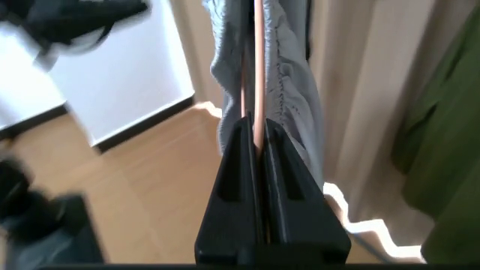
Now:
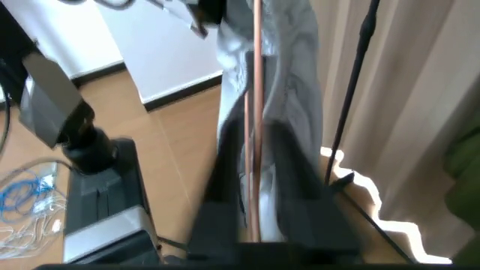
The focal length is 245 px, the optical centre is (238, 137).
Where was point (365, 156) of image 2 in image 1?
[325, 164]
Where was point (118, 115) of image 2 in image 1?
[65, 162]
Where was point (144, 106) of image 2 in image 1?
[93, 148]
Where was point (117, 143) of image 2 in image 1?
[63, 201]
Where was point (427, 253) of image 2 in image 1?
[397, 245]
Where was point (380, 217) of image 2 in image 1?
[350, 220]
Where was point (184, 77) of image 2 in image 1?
[135, 112]
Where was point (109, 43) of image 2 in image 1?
[46, 87]
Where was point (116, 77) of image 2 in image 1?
[56, 122]
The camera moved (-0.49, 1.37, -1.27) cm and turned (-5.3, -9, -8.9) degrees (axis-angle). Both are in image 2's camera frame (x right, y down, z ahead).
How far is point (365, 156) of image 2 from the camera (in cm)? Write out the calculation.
In image 1: (325, 164)
Lens distortion: small
Corrected for the turn = (325, 164) rotated by (5.3, 9, 8.9) degrees = (366, 159)
Parallax in y = 159 − 156 = 3 px, too small to triangulate
Estimated depth ≈ 115.3 cm
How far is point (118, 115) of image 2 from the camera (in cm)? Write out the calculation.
In image 1: (65, 162)
Lens distortion: small
Corrected for the turn = (65, 162) rotated by (5.3, 9, 8.9) degrees = (117, 116)
Parallax in x = 117 − 118 = -1 px, too small to triangulate
Estimated depth ≈ 195.4 cm
